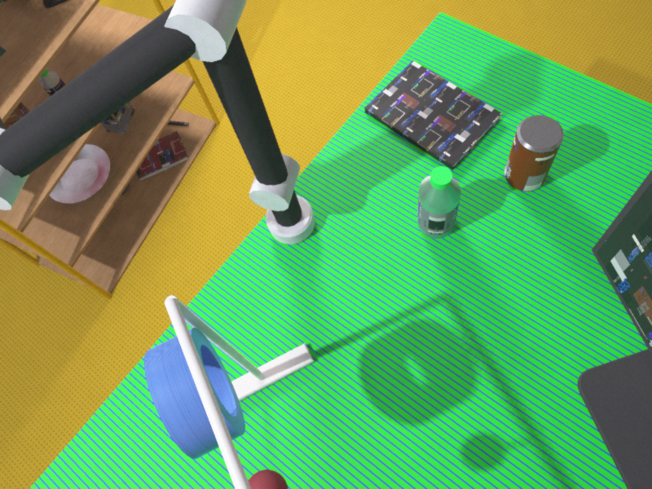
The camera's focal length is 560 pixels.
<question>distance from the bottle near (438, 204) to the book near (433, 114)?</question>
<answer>24.8 cm</answer>
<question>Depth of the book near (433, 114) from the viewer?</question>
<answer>98.0 cm</answer>
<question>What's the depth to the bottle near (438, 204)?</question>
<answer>80.1 cm</answer>
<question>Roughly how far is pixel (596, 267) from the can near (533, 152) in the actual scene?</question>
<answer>20.4 cm</answer>
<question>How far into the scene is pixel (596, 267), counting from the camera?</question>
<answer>84.5 cm</answer>
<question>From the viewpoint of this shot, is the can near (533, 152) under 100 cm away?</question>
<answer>yes</answer>
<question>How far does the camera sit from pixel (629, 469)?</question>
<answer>72.0 cm</answer>
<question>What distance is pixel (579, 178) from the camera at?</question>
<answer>90.9 cm</answer>
